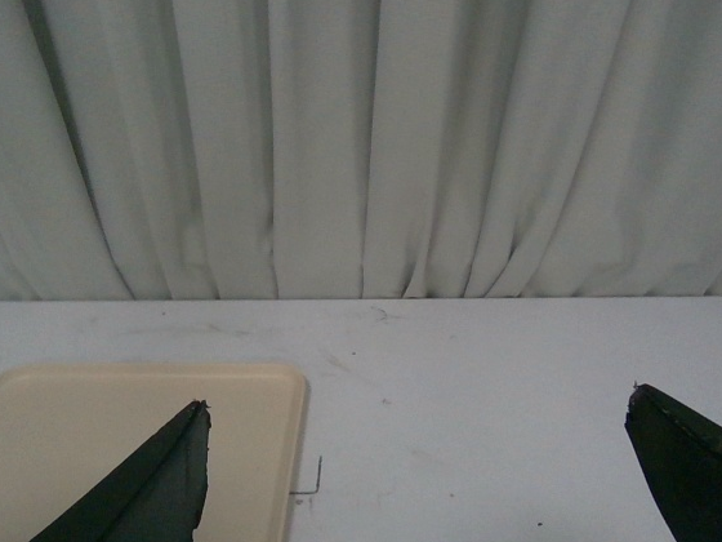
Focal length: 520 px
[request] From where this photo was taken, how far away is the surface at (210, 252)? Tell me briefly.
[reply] Along the camera's viewing axis, the surface at (210, 252) is 57.4 cm out.
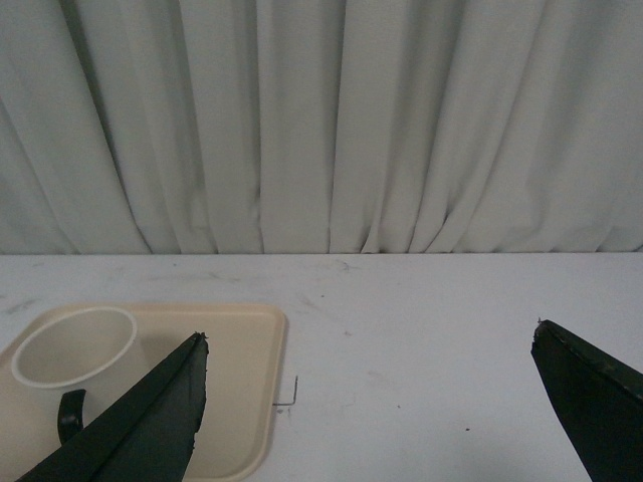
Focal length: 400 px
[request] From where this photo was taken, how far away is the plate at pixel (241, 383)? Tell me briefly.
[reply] Along the camera's viewing axis, the plate at pixel (241, 383) is 41.4 cm out.
